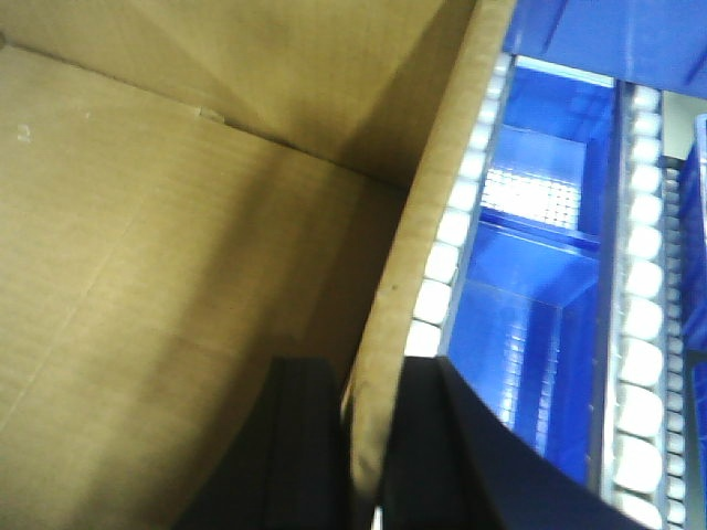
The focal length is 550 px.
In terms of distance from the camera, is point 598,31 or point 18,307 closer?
point 18,307

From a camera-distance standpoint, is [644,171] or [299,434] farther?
[644,171]

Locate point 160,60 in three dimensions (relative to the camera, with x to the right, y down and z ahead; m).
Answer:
(-0.112, -0.109, 0.320)

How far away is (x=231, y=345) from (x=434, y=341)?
0.449ft

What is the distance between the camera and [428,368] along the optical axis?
0.11 metres

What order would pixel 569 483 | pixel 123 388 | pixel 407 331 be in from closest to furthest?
pixel 569 483 < pixel 407 331 < pixel 123 388

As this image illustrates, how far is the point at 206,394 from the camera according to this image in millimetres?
276

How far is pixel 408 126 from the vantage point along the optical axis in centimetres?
29.2

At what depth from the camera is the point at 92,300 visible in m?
0.29

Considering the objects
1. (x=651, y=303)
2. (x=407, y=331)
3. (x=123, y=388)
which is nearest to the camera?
(x=407, y=331)

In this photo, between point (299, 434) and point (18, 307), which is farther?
point (18, 307)

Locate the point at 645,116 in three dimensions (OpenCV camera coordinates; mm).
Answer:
(279, -125, 525)

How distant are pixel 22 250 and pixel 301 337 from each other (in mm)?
160

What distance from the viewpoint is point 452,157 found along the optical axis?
14.5 centimetres

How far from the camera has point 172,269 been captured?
30.3 cm

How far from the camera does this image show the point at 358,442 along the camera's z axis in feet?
0.30

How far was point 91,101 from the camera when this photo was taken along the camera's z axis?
1.141ft

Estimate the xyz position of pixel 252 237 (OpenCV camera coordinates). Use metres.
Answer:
(-0.058, -0.005, 0.317)

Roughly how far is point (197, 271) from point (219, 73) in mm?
113

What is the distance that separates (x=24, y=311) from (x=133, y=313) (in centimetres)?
5.4

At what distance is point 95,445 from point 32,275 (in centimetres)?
9.9

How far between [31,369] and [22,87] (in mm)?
186

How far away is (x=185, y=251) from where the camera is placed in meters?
0.31
